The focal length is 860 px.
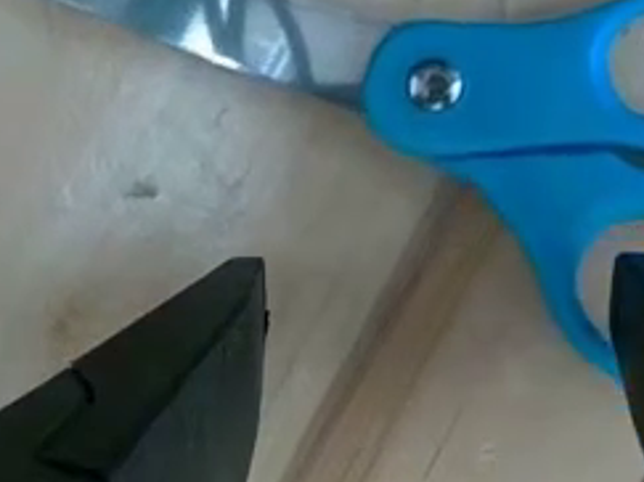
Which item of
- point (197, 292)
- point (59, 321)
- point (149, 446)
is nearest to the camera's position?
point (149, 446)

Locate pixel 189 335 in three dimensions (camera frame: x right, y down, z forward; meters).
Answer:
(-0.012, 0.009, 0.084)

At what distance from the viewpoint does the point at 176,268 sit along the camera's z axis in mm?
116

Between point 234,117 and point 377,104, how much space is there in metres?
0.019

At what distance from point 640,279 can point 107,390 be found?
6.5cm

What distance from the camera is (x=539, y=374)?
116 millimetres

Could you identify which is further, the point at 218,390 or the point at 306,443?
the point at 306,443

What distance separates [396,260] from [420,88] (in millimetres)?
23

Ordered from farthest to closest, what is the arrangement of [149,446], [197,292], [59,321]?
[59,321] → [197,292] → [149,446]

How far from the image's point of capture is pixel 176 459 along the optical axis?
75 millimetres

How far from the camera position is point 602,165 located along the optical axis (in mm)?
109

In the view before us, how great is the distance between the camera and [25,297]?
0.382 ft

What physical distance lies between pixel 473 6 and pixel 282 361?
0.054m

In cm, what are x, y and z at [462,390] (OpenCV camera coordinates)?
(1.9, 2.0, 11.6)

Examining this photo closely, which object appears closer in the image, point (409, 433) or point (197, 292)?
point (197, 292)

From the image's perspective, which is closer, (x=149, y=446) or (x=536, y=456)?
(x=149, y=446)

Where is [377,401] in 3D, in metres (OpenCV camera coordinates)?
(0.008, 0.021, 0.117)

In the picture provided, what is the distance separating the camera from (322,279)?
0.116 metres

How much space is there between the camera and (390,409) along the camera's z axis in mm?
117

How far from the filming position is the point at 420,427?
0.117 meters

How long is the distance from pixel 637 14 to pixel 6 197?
0.086m

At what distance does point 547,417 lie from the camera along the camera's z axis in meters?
0.116
